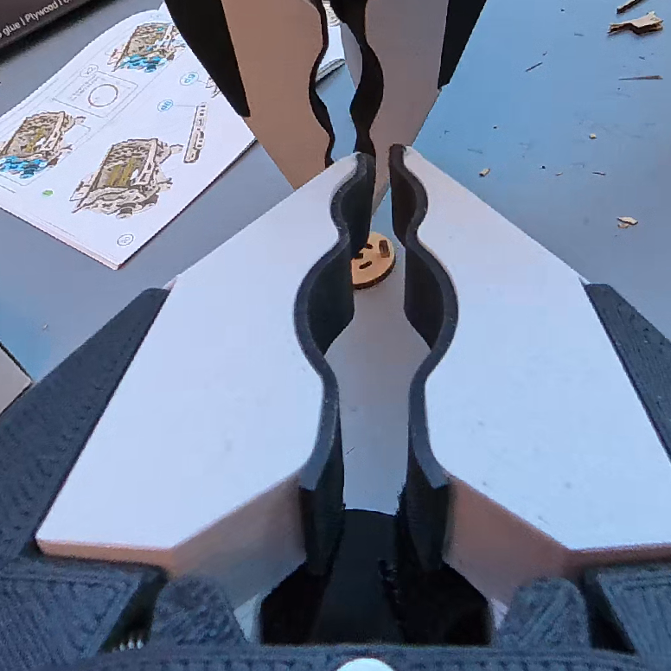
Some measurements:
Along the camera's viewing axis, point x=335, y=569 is 17.6 cm out.
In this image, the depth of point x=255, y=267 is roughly 10.1 cm.
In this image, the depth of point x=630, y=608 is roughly 6.2 cm.
